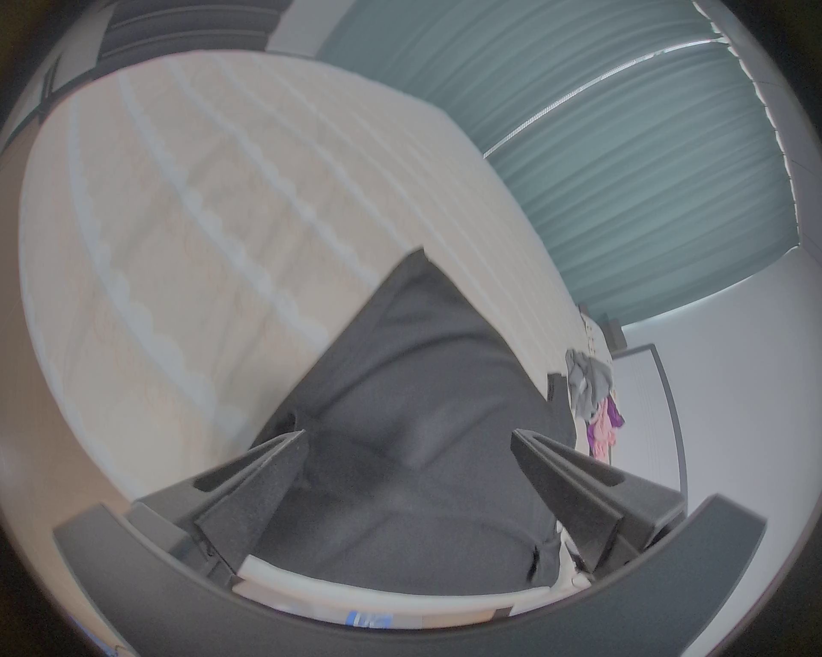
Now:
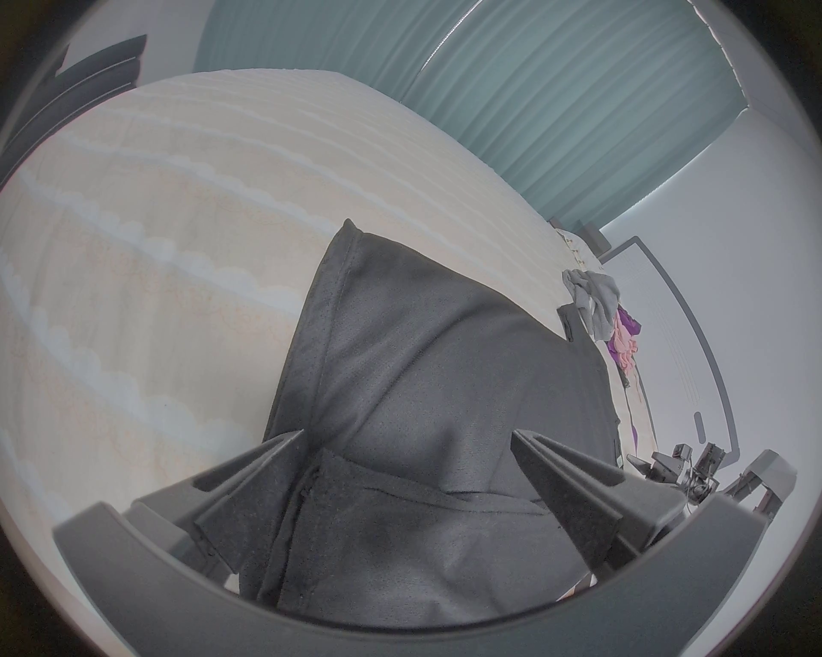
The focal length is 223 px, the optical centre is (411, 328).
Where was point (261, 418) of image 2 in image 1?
[337, 330]
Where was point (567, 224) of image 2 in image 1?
[593, 313]
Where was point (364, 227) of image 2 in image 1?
[429, 254]
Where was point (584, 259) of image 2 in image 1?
[596, 348]
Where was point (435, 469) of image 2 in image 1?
[417, 412]
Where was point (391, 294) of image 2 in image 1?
[430, 301]
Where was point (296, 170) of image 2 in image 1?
[396, 196]
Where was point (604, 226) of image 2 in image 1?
[627, 325]
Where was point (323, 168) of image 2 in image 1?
[412, 201]
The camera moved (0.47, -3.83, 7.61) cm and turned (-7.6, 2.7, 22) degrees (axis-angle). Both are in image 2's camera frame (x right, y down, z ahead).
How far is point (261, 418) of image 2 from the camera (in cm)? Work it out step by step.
Same point in image 1: (337, 330)
Lens distortion: too large to triangulate
Depth by eye ≈ 8.4 cm
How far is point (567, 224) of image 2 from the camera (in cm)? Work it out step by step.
Same point in image 1: (593, 313)
Lens distortion: too large to triangulate
Depth by eye ≈ 149.6 cm
